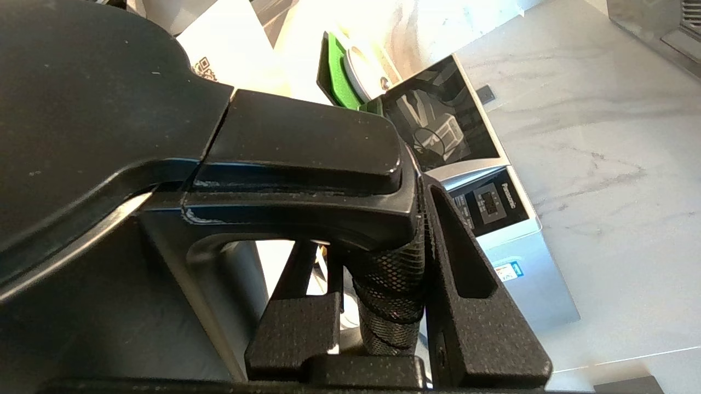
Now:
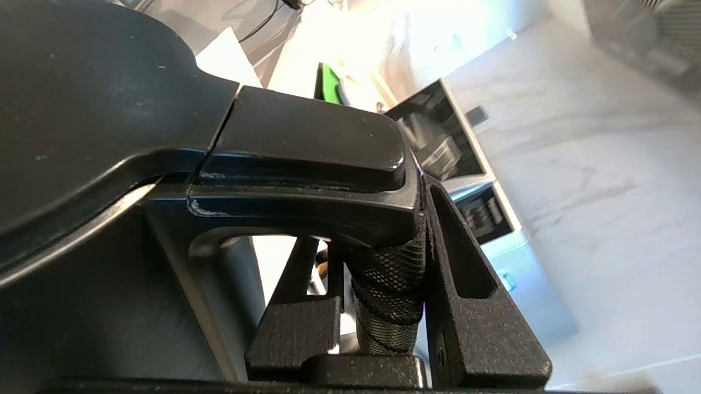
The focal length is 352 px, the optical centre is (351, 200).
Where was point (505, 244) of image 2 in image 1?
[518, 231]
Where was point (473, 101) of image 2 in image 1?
[481, 79]
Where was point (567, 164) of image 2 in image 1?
[574, 150]
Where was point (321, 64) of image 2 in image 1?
[326, 34]
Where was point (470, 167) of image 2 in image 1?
[485, 151]
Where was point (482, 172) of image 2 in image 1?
[496, 155]
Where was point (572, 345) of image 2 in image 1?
[572, 331]
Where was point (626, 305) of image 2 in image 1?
[628, 294]
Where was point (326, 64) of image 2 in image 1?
[331, 34]
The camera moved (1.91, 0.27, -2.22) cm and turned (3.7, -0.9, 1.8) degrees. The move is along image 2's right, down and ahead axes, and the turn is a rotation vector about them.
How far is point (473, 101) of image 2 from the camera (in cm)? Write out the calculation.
Same point in image 1: (481, 79)
Lens distortion: small
Without the rotation = (481, 79) rotated by (-3.7, 0.9, -1.8) degrees = (481, 99)
Parallax in x = 481 - 473 = 8 px, too small to triangulate
Depth ≈ 132.0 cm
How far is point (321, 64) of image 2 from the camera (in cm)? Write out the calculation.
Same point in image 1: (326, 34)
Lens distortion: small
Without the rotation = (326, 34) rotated by (-3.7, 0.9, -1.8) degrees = (327, 62)
Parallax in x = 327 - 321 = 6 px, too small to triangulate
Depth ≈ 98.9 cm
